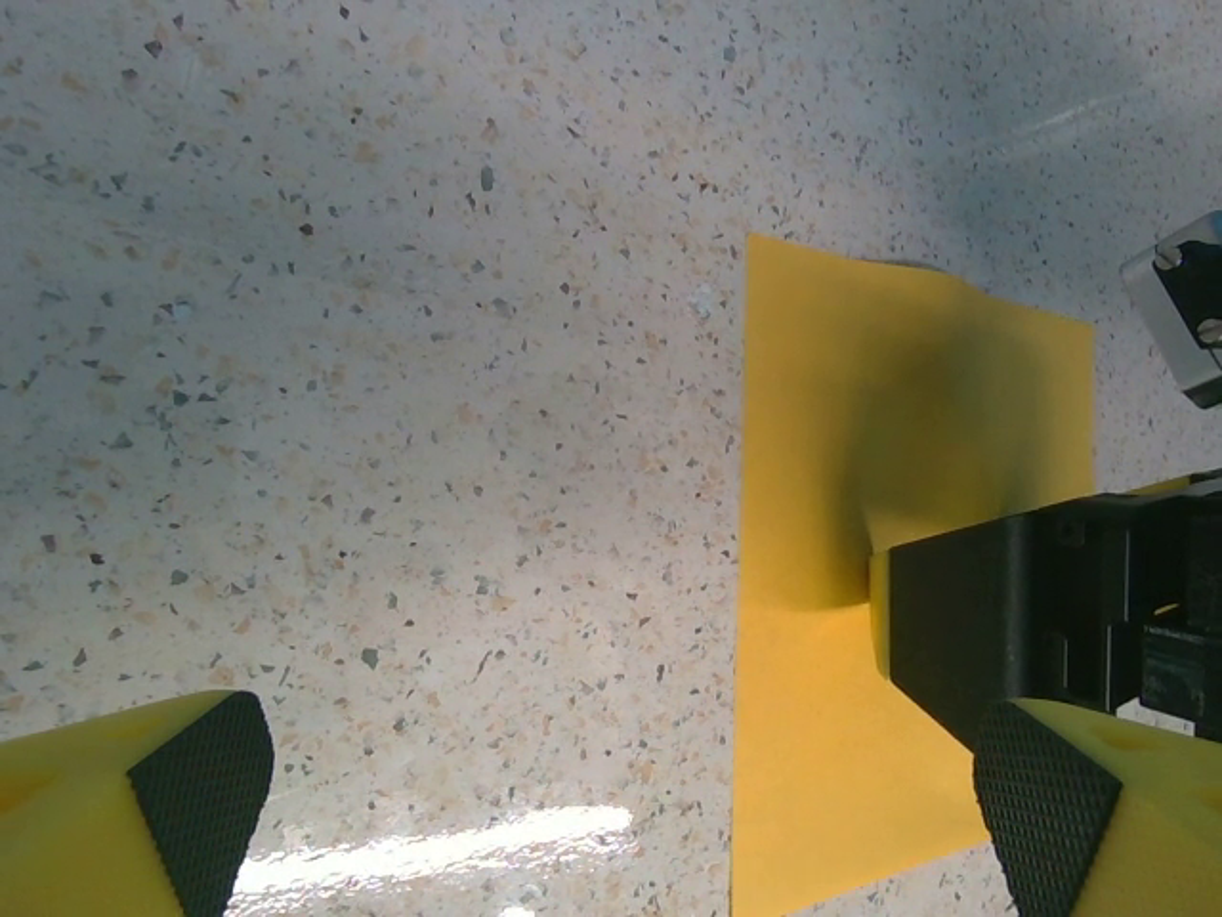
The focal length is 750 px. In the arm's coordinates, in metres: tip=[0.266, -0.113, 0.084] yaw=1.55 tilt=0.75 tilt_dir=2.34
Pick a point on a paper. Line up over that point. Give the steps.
Paper: at (919, 405)
Where the gripper would land: (425, 629)
Error right in the image ~ 0.163 m
Error up in the image ~ 0.057 m
Image right, in the arm's axes = (cos(yaw), sin(yaw)) = (cos(1.55), sin(1.55)) = (0.021, 1.000)
Image up, in the arm's axes = (-sin(yaw), cos(yaw)) = (-1.000, 0.021)
Move = error right * image right + error up * image up = 0.163 * (0.021, 1.000) + 0.057 * (-1.000, 0.021) = (-0.054, 0.164) m
Goal = tip + move = (0.266, -0.113) + (-0.054, 0.164) = (0.212, 0.051) m
Distance to move = sqrt((-0.054)**2 + 0.164**2) = 0.173 m
Lined up already (within 0.02 m)? 0.173 >= 0.02, so no
